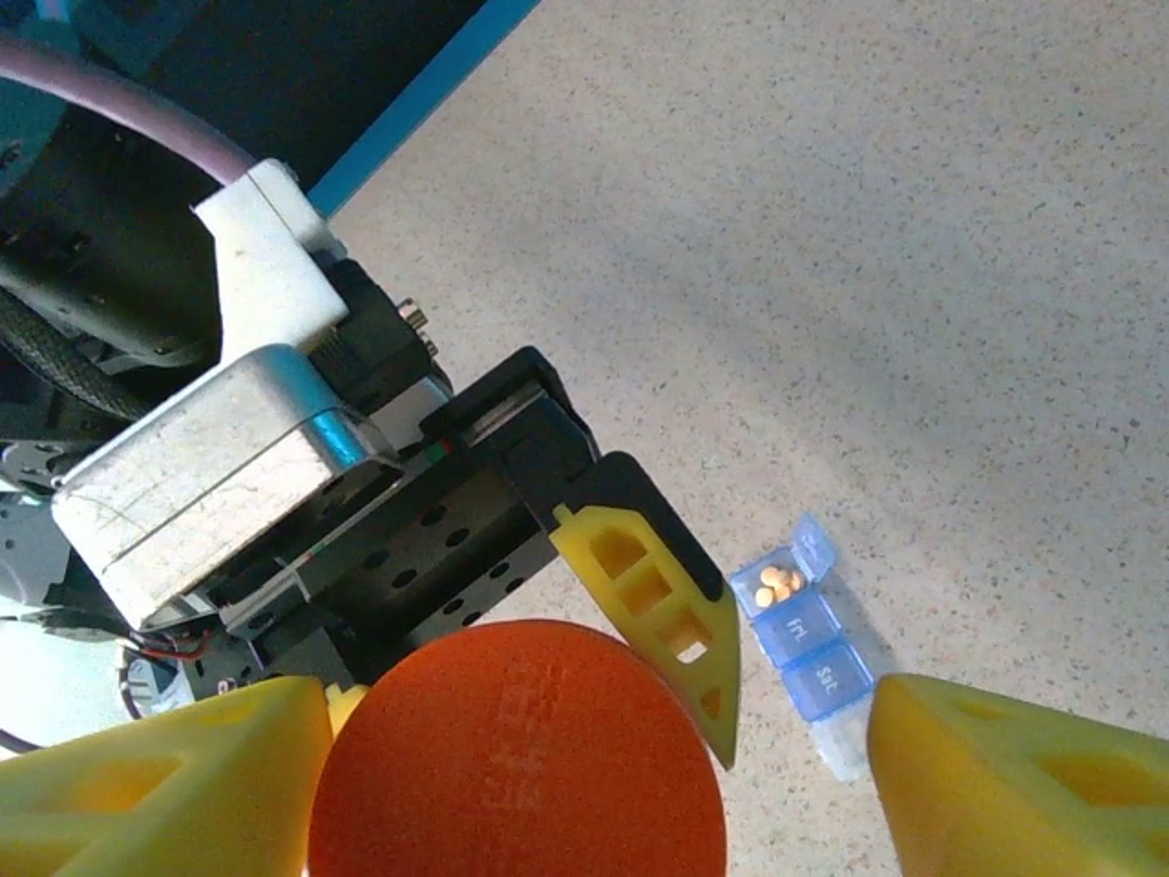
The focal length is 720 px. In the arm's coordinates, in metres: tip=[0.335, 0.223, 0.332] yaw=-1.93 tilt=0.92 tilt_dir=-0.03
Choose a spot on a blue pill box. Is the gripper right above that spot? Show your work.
Blue pill box: at (811, 640)
Going straight down, the gripper lands at: (597, 711)
Error right in the picture ≈ -0.005 m, ignoring height (the point only appears right of the landing spot because of the viewpoint)
Error up in the picture ≈ 0.044 m
Picture right, in the arm's axes = (cos(yaw), sin(yaw)) = (cos(-1.93), sin(-1.93)) = (-0.352, -0.936)
Picture up, in the arm's axes = (-sin(yaw), cos(yaw)) = (0.936, -0.352)
Move = error right × picture right + error up × picture up = -0.005 × (-0.352, -0.936) + 0.044 × (0.936, -0.352) = (0.043, -0.011) m
Goal = tip + move = (0.335, 0.223) + (0.043, -0.011) = (0.378, 0.212) m
Distance to move = √(0.043² + (-0.011)²) = 0.044 m
Lined up (within 0.02 m)? 0.044 ≥ 0.02, so no
